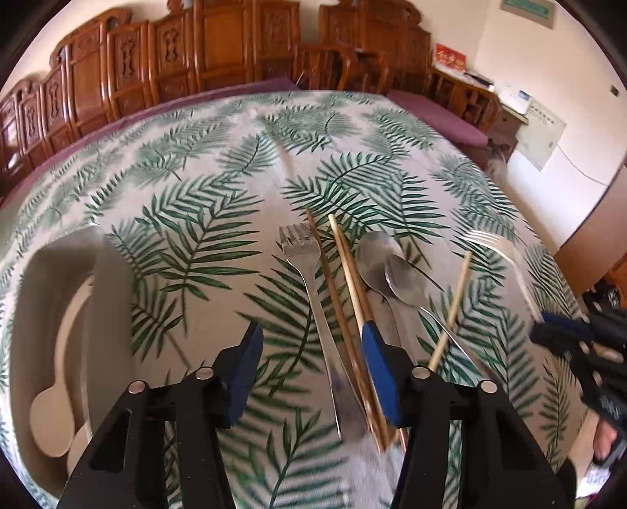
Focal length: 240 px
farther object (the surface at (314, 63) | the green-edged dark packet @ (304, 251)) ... not in view
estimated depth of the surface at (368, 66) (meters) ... 0.574
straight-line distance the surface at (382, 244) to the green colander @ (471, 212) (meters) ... not visible
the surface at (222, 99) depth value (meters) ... 0.413
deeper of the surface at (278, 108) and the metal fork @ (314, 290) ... surface at (278, 108)
